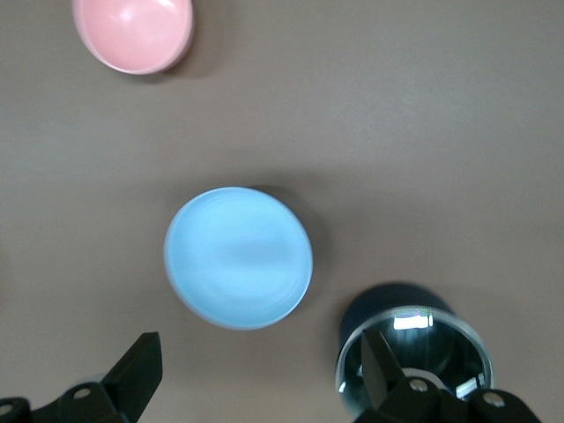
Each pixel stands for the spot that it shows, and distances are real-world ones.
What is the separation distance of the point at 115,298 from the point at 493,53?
606 millimetres

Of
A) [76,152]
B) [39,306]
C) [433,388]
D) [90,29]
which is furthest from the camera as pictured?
[39,306]

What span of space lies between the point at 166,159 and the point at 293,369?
1.162ft

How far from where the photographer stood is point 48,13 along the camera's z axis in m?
0.455

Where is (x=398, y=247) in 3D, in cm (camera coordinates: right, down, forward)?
(15.0, 4.5, 44.6)

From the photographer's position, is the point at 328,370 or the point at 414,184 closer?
the point at 414,184

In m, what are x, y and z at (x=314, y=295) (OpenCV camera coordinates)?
(0.042, 0.115, 0.476)

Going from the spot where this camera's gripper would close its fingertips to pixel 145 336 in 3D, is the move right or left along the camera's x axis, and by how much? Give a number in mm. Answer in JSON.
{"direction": "left", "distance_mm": 47}

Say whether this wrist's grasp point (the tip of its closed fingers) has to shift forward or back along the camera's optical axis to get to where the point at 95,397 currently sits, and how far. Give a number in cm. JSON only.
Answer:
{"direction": "back", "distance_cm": 6.2}

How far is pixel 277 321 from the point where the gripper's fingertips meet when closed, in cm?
30.3

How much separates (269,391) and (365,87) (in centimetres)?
45.1

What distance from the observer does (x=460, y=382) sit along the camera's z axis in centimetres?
40.4

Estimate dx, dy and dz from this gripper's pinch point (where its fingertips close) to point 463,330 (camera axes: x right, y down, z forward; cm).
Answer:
(20.7, 6.9, 20.7)

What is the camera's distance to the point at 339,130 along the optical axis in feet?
1.412

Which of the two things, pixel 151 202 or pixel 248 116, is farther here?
pixel 151 202

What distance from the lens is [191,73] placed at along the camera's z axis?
1.455 ft

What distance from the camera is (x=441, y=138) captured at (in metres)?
0.415

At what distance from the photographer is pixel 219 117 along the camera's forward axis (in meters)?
0.449

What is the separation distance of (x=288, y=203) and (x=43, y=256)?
0.392m

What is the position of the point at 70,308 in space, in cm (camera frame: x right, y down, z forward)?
(-33.7, 15.2, 53.4)

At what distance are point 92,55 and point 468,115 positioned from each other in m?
0.493

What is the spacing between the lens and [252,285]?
18.94 inches

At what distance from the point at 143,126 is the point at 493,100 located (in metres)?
0.445

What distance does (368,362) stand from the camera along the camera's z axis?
133 millimetres

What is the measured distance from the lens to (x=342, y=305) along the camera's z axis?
47.2cm

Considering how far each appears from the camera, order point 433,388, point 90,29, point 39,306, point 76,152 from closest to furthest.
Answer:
point 433,388, point 90,29, point 76,152, point 39,306

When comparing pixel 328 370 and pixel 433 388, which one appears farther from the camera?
pixel 328 370
